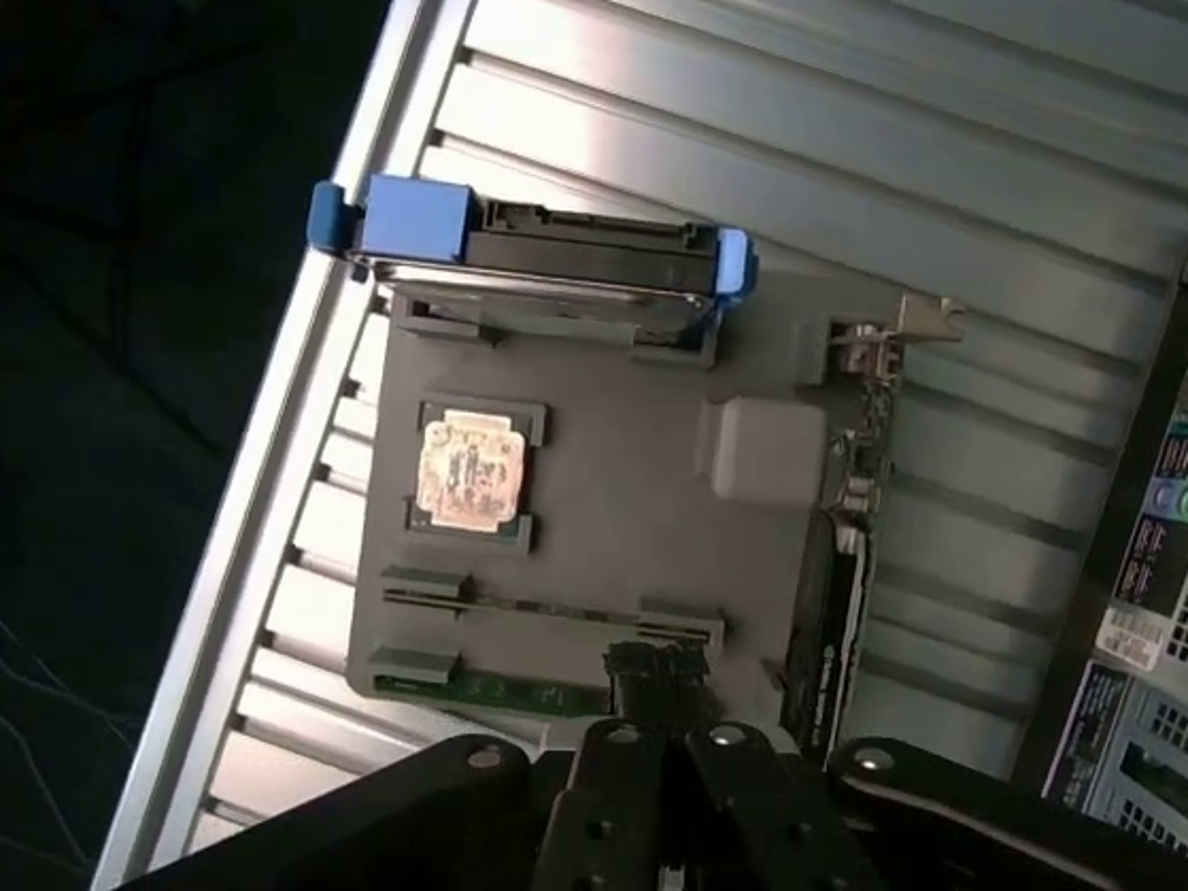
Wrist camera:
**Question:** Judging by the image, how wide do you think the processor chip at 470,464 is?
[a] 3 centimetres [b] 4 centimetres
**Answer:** b

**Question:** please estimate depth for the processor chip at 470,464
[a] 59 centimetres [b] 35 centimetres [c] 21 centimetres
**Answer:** b

